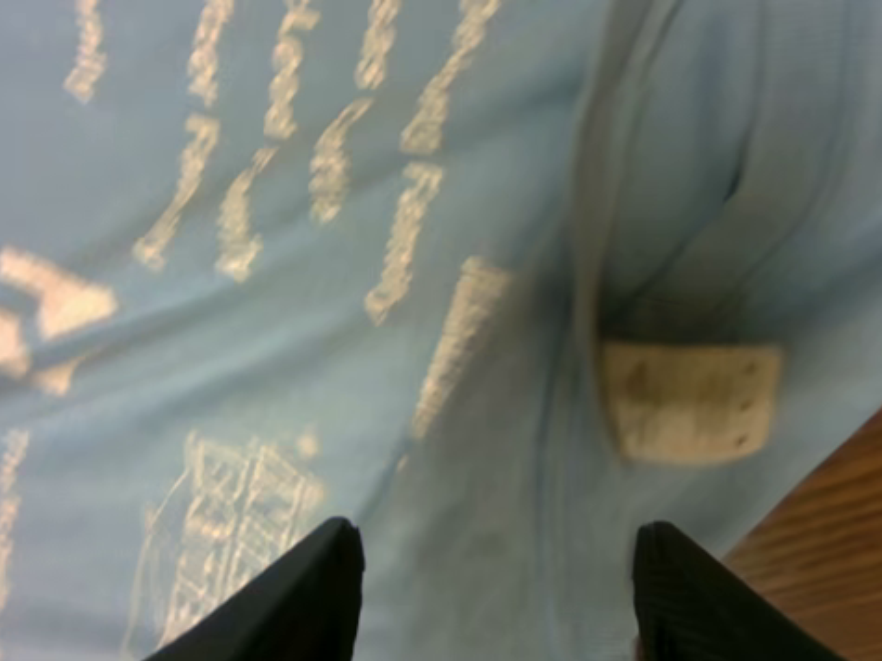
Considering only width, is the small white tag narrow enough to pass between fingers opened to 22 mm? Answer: no
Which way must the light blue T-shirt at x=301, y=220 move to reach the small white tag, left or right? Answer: right
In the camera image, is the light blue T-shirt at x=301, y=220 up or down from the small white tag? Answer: up
